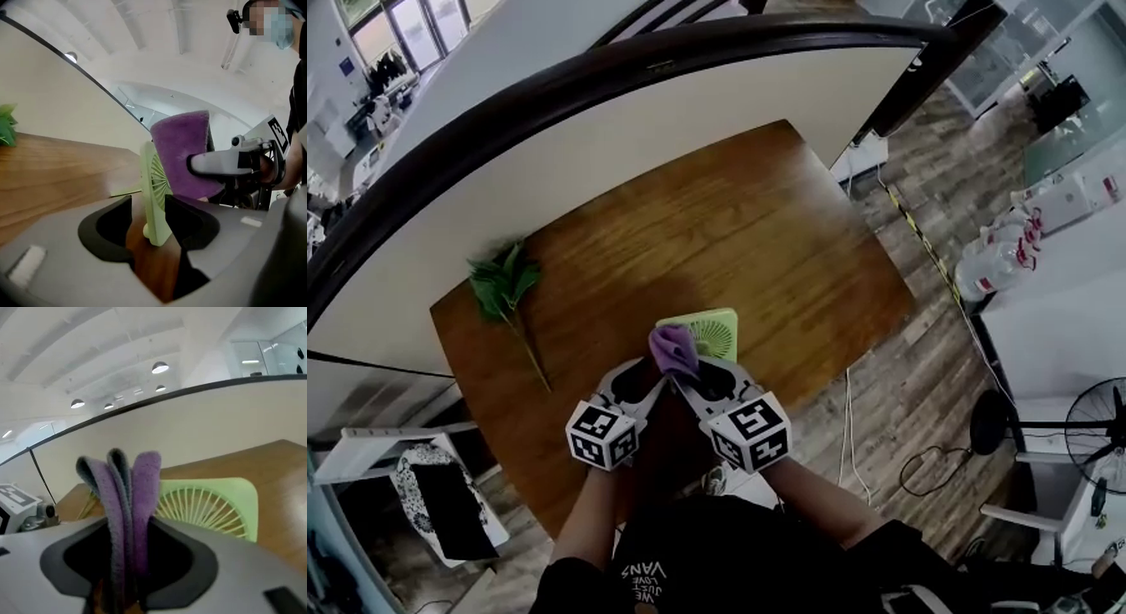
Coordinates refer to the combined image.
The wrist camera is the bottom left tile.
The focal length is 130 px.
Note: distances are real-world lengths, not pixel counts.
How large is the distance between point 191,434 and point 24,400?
505.2cm

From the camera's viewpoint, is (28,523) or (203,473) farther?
(203,473)

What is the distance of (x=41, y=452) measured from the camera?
532mm

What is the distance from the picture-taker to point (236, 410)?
42.7cm

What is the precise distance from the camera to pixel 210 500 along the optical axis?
0.120 metres

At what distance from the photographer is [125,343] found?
9.326 ft

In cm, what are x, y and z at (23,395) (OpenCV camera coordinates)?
(-402.5, -204.4, 237.1)

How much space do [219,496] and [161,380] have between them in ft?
18.835

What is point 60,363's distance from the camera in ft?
8.341

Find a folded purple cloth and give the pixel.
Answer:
[126, 489]

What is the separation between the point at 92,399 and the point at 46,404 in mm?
2086

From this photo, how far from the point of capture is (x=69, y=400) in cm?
439.4

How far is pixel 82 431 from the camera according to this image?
0.480 meters

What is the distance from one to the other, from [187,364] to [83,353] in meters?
3.534

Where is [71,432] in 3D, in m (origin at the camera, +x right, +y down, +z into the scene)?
(-0.368, -0.124, 0.486)

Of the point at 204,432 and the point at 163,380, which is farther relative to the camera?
the point at 163,380

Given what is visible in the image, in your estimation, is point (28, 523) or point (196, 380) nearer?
point (28, 523)

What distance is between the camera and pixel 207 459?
484mm
